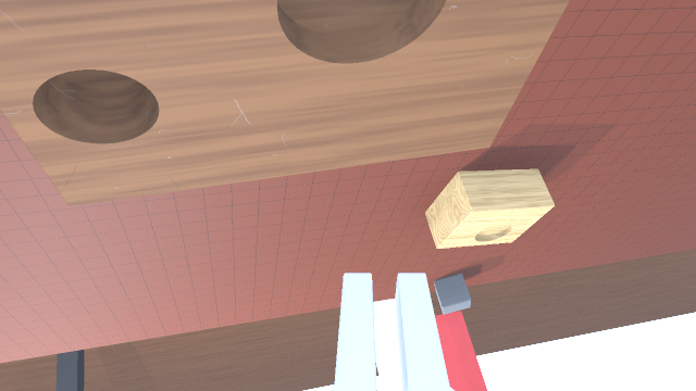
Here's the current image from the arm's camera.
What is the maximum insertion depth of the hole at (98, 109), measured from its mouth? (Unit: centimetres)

2.5 cm.

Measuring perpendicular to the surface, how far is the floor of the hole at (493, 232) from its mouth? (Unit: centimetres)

0.4 cm.

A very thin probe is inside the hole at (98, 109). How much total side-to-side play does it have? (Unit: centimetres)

3.7 cm.

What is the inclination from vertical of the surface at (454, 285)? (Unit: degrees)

0°.

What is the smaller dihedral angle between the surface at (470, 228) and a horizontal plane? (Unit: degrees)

1°.

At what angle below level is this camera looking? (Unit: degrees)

28°.

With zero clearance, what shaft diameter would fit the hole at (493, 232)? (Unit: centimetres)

2.7 cm.

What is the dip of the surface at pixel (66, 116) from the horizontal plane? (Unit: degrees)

90°.

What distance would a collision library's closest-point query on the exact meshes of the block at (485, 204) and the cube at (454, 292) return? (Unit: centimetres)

13.6 cm.

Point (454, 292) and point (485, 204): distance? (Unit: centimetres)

20.8 cm.

